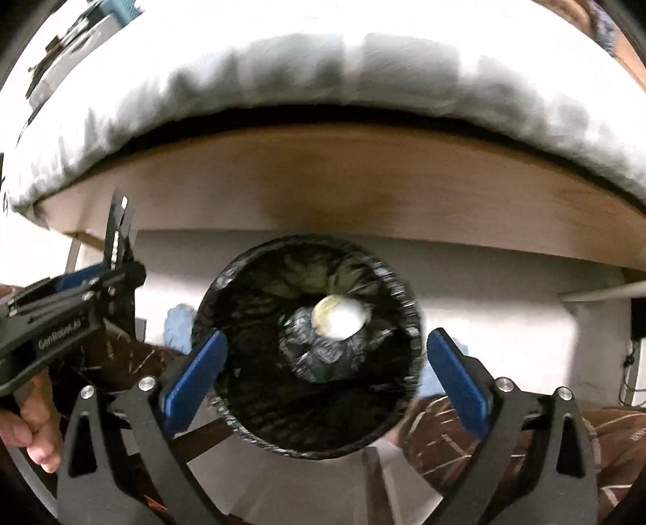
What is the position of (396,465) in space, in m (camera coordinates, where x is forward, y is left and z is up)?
(0.404, -0.151, -0.450)

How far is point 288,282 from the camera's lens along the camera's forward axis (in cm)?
39.3

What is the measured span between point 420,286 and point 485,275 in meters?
0.17

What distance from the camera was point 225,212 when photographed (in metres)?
0.27

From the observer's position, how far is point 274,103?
112 millimetres

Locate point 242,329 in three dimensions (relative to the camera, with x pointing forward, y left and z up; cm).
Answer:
(35.8, 13.3, -10.2)

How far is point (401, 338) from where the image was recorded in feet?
0.91

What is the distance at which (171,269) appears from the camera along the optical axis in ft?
1.98

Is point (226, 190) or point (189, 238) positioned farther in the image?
point (189, 238)

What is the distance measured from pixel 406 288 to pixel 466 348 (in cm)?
31.1

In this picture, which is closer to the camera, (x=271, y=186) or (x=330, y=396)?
(x=271, y=186)

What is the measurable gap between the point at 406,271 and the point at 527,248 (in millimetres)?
283

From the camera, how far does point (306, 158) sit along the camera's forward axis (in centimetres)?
17.7

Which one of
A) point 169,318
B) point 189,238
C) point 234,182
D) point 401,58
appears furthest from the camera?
point 189,238

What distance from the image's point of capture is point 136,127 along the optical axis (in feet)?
0.35

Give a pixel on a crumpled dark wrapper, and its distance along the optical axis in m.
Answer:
(315, 355), 0.479 m

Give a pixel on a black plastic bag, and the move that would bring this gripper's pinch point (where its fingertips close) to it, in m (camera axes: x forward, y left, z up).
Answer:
(404, 295), offset (0.143, -0.084, 0.000)

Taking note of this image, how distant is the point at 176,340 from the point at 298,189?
1.626 ft

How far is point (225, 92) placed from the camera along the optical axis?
3.85 inches
